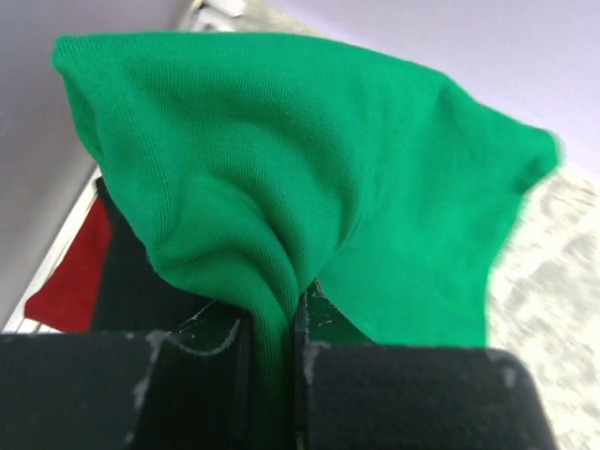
| dist the spot at (87,328) to the spot at (148,142) (cm) | 16.2 |
| depth of the spot at (55,144) (cm) | 22.7 |
| closer to camera (the spot at (148,142) vs the spot at (172,19)) | spot at (148,142) |
| lens-to-spot at (127,198) distance (cm) | 9.7 |
